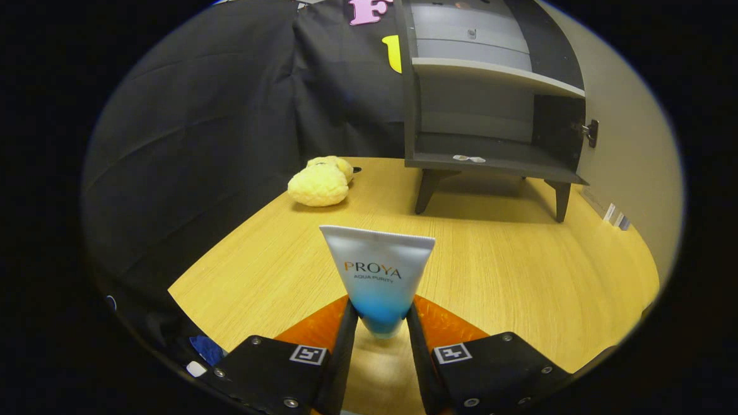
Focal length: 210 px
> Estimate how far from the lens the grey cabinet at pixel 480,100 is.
Its depth is about 42.4 cm.
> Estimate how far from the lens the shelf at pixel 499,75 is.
Its depth is about 23.1 cm.
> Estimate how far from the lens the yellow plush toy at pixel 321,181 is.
Its depth is about 41.1 cm.
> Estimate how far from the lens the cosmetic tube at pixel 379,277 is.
Its depth is about 9.5 cm.
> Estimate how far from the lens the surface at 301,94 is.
Its depth is about 76.1 cm.
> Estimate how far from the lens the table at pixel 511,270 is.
Its depth is about 23.4 cm.
